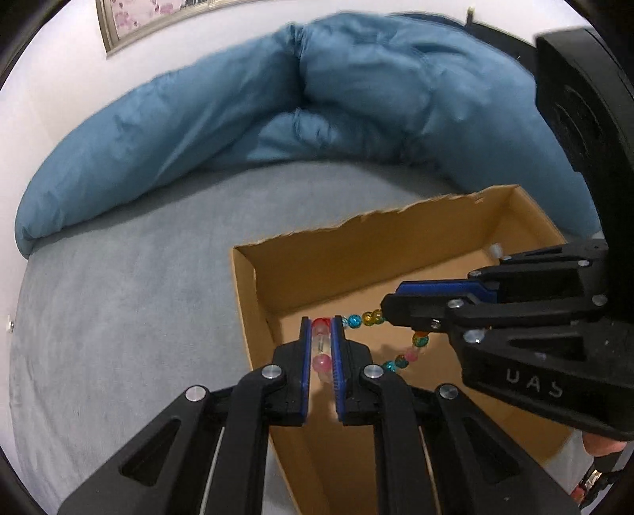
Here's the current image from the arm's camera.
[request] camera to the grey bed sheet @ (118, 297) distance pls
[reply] ~25.8 centimetres.
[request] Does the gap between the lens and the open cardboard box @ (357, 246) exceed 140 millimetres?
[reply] Yes.
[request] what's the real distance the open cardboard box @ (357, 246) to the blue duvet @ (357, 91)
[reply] ~23.6 centimetres.
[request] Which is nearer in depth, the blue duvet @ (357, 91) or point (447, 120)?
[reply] Point (447, 120).
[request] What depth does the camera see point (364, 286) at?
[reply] ~25.4 centimetres.
